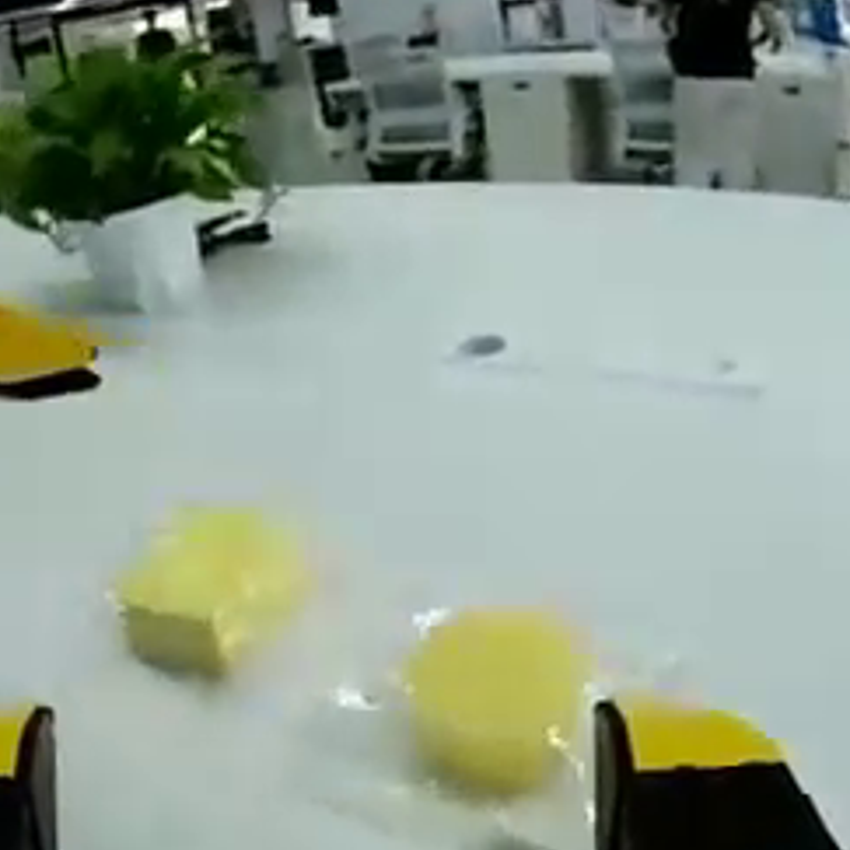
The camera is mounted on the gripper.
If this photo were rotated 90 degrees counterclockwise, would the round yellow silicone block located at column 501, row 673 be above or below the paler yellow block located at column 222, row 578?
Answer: Above
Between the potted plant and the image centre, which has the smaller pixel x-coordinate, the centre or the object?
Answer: The object
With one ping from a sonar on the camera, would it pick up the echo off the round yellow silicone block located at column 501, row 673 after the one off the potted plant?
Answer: No
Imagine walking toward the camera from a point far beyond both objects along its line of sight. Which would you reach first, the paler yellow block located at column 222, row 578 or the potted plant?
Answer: The potted plant
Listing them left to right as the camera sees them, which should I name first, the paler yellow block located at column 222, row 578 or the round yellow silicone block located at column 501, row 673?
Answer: The paler yellow block
